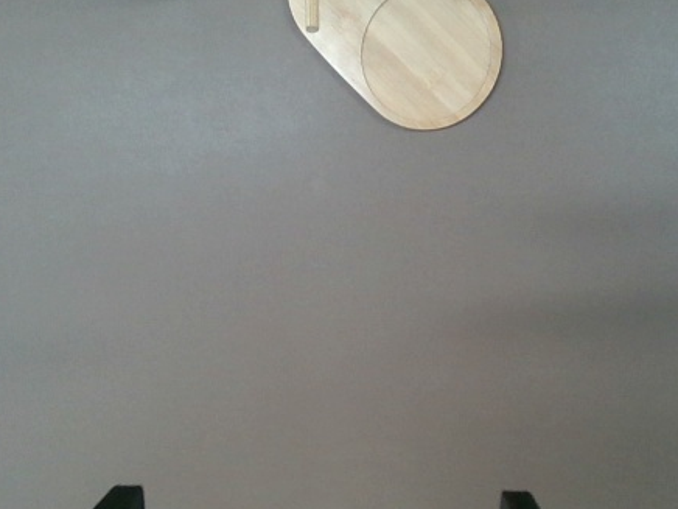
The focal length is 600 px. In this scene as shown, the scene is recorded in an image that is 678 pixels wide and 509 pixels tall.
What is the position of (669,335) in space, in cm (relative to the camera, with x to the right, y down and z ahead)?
(33.2, 8.1, 58.8)

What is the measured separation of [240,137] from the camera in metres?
0.603

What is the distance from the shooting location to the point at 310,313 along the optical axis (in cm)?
62.4

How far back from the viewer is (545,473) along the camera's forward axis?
624 mm

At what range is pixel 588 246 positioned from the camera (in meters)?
0.583

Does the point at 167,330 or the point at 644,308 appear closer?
the point at 644,308

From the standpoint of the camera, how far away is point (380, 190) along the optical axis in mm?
597

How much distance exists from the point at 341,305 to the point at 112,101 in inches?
11.92

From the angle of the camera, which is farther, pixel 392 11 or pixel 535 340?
pixel 535 340

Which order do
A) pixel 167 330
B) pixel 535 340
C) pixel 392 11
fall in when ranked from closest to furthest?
pixel 392 11
pixel 535 340
pixel 167 330

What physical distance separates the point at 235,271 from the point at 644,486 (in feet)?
1.608

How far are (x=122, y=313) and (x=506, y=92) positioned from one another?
0.449m

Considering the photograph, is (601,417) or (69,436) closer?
(601,417)

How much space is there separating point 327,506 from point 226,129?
41.8 centimetres

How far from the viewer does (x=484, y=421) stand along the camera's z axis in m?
0.622

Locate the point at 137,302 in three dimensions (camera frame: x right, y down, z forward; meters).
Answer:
(-0.212, 0.052, 0.642)

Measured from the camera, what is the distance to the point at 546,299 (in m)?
0.595

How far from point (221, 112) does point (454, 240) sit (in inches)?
10.24

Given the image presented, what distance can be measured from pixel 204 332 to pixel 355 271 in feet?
0.570

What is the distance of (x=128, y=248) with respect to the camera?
634mm

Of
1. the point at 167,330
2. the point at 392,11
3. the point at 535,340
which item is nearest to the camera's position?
the point at 392,11

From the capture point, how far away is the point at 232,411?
0.651 metres

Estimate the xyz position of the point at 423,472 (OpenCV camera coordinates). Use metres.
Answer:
(0.092, 0.237, 0.639)
